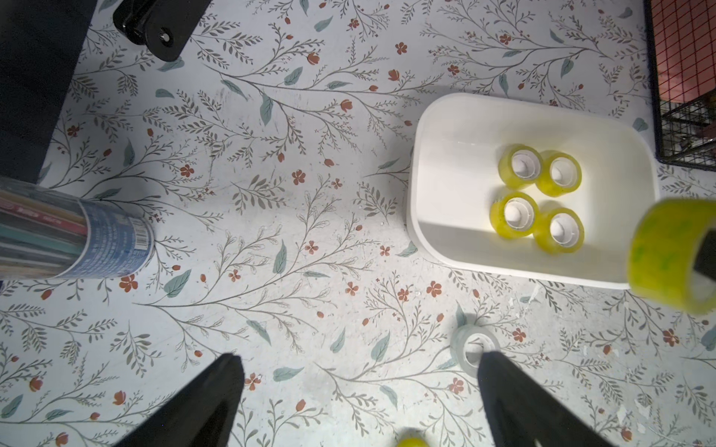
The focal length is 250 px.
Along the approach direction, how far must the gripper still advance to reach the yellow-tinted tape roll at (513, 211)?
=> About 8.4 inches
Does the yellow-tinted tape roll at (513, 211) sit on the left-hand side of the gripper in this picture?
=> No
